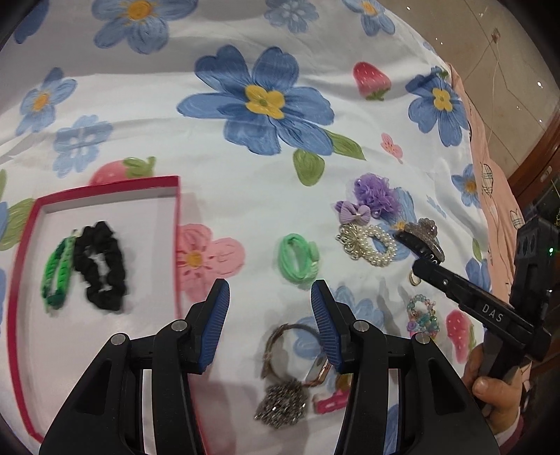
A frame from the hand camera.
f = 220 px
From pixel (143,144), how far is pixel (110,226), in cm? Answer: Around 11.7 cm, point to point.
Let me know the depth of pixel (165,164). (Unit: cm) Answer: Roughly 22.3 cm from the viewpoint.
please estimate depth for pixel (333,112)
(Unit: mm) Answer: About 379 mm.
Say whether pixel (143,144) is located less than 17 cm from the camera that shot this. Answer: no
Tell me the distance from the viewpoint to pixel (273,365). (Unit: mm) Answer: It's roughly 159 mm from the lens.
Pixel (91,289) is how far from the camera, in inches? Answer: I'd estimate 5.1 in.
